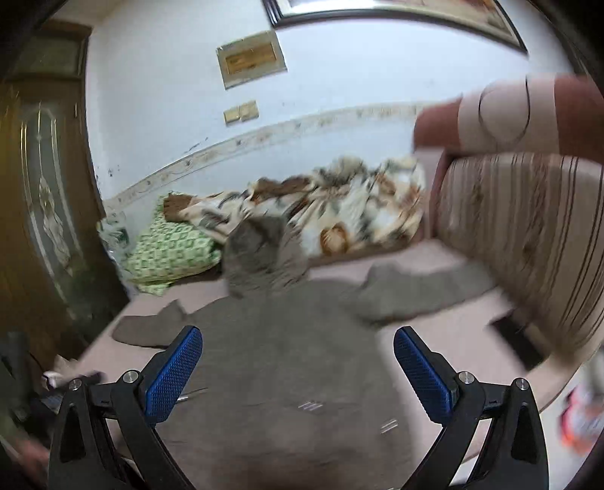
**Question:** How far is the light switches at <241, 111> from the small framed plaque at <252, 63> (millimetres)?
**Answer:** Roughly 286 mm.

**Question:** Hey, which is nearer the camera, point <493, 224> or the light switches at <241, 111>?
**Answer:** Point <493, 224>.

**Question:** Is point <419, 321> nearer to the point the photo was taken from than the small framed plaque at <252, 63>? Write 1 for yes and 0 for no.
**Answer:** 1

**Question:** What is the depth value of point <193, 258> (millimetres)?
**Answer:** Roughly 843 mm.

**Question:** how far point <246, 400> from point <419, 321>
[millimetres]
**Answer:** Roughly 394 mm.

